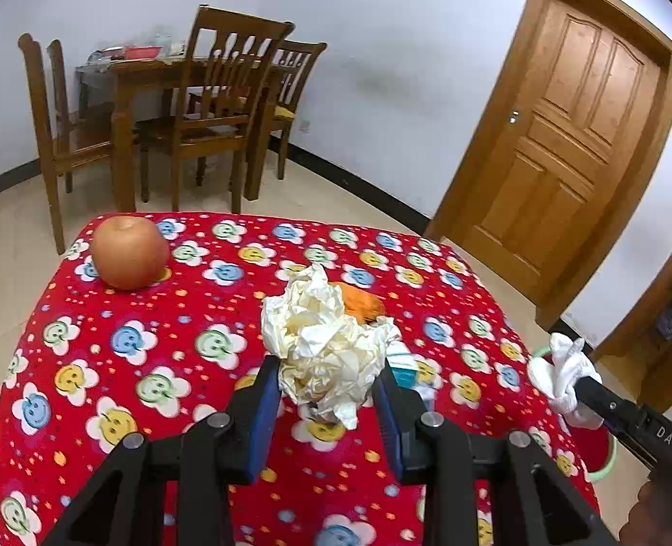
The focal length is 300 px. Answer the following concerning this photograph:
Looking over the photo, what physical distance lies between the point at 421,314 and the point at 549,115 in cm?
172.1

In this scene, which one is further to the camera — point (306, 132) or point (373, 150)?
point (306, 132)

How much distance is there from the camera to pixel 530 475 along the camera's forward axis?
46mm

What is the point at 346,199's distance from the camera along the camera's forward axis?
1.866 metres

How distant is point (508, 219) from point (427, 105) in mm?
835

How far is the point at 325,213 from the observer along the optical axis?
64.97 inches

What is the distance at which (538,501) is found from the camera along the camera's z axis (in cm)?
3.9

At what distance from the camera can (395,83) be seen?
148.4 cm

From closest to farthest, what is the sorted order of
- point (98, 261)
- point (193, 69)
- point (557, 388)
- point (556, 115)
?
point (557, 388)
point (98, 261)
point (193, 69)
point (556, 115)

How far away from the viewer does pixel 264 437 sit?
7.5cm

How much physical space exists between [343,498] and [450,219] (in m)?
1.797

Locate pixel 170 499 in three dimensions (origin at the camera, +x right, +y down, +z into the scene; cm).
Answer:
(-9.6, 12.9, 11.3)

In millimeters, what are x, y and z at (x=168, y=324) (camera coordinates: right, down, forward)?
(-137, 41, 213)

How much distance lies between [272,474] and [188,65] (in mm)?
1068

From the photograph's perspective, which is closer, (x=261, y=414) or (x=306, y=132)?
(x=261, y=414)

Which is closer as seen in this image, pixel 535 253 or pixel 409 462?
pixel 409 462

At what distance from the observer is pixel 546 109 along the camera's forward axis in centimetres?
118.4

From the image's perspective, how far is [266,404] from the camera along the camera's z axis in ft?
0.271

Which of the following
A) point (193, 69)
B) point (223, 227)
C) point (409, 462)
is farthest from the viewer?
point (193, 69)

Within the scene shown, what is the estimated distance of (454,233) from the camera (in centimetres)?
182.5

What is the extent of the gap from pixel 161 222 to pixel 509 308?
169.5cm

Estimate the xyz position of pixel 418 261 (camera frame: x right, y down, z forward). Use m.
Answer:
(0.114, -0.017, 0.403)

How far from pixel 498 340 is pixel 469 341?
2.03 inches
